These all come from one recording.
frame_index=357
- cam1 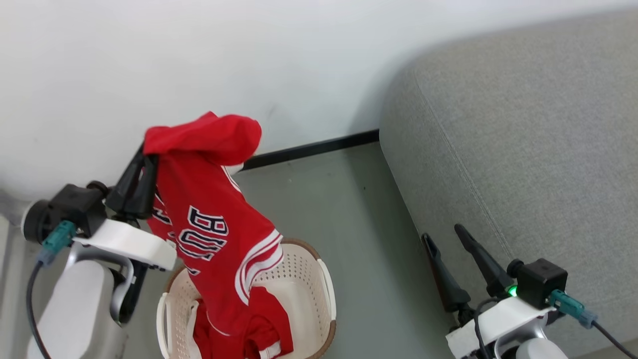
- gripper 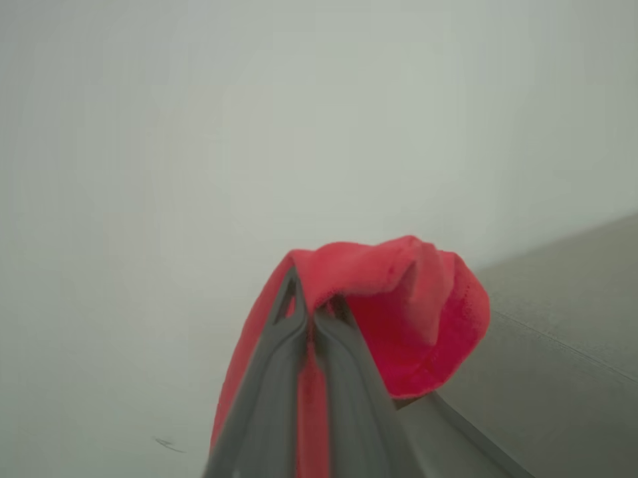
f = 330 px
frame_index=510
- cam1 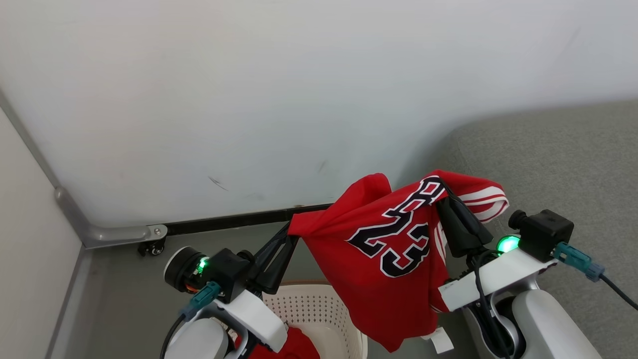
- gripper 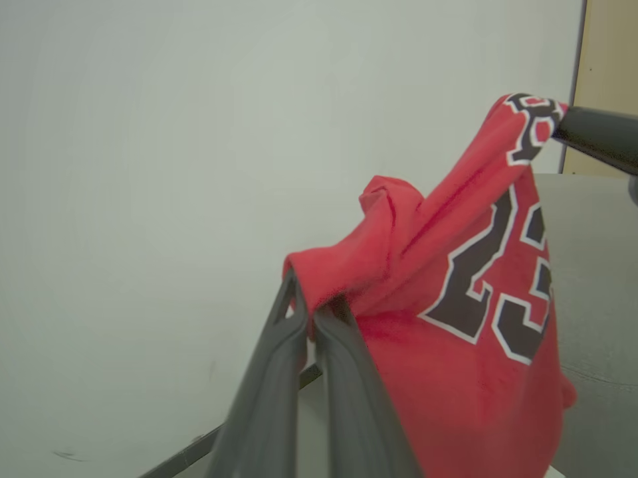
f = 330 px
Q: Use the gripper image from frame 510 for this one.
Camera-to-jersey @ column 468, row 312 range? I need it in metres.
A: about 0.139 metres
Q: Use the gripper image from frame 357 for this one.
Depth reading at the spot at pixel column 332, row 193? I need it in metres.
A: about 0.497 metres
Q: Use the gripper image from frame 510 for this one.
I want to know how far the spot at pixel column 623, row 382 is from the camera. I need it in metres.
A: about 0.351 metres
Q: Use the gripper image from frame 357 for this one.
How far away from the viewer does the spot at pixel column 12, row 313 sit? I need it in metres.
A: about 0.355 metres
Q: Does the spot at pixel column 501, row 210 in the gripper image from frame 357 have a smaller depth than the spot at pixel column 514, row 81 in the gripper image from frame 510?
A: yes
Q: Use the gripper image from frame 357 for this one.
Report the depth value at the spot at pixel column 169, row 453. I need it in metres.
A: about 0.508 metres
